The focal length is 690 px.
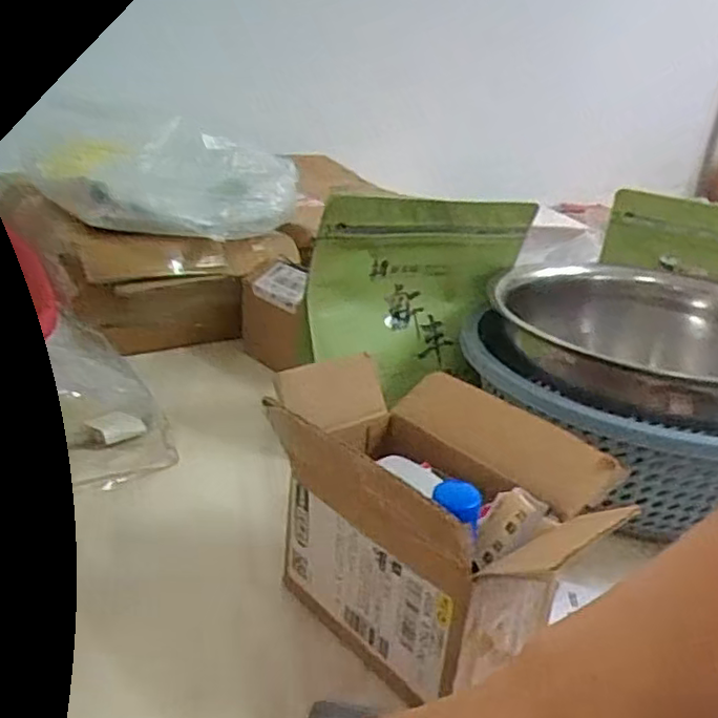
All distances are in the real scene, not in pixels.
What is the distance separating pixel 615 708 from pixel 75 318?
24.09 inches

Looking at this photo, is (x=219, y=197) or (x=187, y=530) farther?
(x=219, y=197)

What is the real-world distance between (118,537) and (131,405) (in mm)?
151

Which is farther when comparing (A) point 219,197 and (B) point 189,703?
(A) point 219,197

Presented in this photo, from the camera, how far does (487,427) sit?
1.420 feet

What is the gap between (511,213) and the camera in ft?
2.046

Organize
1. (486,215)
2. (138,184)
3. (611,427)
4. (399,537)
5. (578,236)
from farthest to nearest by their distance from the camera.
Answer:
(578,236), (138,184), (486,215), (611,427), (399,537)

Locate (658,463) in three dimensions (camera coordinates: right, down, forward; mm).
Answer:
(208, 73, 479)

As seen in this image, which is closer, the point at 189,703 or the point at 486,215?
the point at 189,703

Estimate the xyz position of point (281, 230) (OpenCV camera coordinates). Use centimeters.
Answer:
(-9.2, -15.4, 82.4)

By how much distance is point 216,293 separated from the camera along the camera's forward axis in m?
0.749

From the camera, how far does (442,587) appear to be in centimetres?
33.4

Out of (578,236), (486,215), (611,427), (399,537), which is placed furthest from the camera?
(578,236)

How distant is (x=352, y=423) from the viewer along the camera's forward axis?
0.451 m

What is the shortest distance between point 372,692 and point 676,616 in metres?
0.205

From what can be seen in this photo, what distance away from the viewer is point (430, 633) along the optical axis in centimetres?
34.8

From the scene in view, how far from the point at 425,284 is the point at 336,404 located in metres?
0.222

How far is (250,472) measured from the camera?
1.889 ft

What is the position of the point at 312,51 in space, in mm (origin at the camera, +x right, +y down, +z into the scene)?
(-49, -321, 722)

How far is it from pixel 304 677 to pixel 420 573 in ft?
0.357

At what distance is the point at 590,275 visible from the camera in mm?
696

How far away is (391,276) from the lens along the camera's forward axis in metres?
0.608

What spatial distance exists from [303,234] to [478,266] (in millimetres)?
288
